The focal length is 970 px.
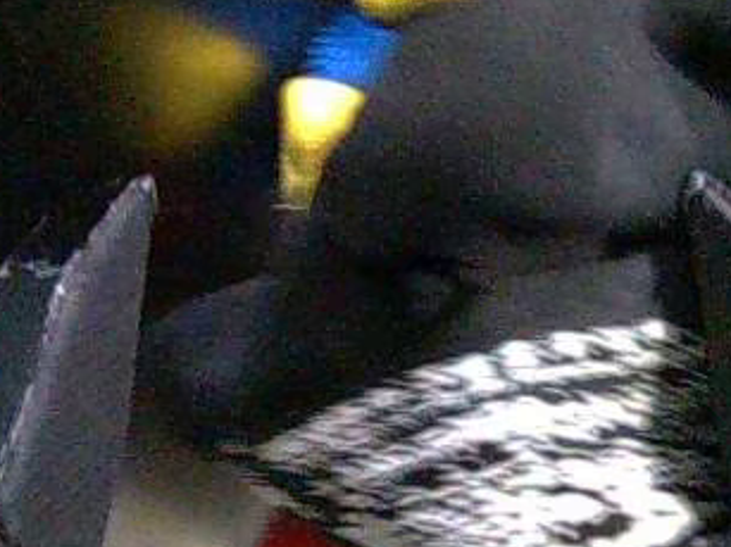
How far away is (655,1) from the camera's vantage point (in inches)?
4.10

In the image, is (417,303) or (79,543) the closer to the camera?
(79,543)

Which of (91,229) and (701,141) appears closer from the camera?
(91,229)

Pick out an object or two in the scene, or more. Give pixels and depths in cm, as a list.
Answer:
- black garment (546, 129): 10.4 cm

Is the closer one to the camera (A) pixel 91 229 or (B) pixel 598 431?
(A) pixel 91 229

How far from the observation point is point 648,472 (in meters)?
0.110

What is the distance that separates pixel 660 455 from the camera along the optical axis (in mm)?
109

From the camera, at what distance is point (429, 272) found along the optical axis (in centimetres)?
11.4

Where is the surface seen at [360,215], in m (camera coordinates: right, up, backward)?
(-0.001, 0.007, -0.113)

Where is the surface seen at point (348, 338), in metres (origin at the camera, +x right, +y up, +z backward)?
(-0.002, -0.008, -0.117)

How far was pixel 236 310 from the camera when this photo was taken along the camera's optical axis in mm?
127

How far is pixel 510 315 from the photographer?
0.366 ft

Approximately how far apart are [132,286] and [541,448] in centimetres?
4.9

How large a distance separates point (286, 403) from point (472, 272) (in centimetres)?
2.9

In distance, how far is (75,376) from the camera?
8.1cm

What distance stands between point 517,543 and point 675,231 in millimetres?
41

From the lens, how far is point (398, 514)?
12.4 centimetres
